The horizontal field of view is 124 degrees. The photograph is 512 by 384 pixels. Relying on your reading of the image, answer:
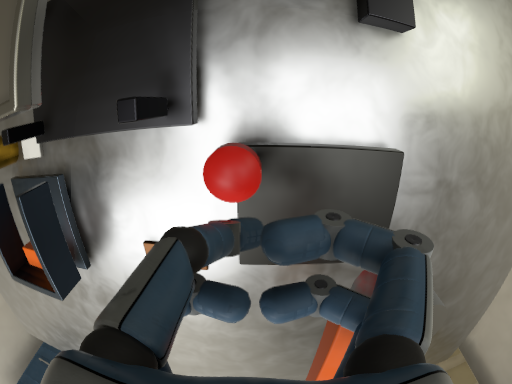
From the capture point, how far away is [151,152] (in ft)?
0.831

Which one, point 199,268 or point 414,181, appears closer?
point 199,268

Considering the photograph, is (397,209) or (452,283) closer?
(397,209)

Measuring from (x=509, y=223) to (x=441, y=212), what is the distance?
0.253m

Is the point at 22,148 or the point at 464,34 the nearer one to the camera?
the point at 464,34

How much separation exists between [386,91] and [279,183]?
0.534ft

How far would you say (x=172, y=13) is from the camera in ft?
0.564

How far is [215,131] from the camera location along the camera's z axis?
0.244 m

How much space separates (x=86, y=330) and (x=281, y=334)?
0.480m

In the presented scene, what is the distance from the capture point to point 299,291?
0.329 feet

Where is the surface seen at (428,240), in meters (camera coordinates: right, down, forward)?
(0.064, 0.018, 0.070)

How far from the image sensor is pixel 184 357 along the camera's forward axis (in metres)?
0.409

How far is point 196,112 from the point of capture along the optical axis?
8.71 inches

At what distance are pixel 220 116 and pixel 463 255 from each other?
0.468 meters

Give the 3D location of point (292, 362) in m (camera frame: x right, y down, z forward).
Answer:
(0.077, 0.360, 0.404)

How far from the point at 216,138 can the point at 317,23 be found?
0.552ft

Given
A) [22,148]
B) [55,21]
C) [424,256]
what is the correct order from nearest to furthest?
[424,256] → [55,21] → [22,148]

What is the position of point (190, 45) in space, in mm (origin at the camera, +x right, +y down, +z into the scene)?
(-61, -137, 185)

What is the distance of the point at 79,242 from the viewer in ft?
0.950

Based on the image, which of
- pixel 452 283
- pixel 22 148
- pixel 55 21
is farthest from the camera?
pixel 452 283

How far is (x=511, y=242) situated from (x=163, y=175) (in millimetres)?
705

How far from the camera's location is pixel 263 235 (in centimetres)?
8.8

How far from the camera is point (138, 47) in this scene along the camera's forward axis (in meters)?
0.184
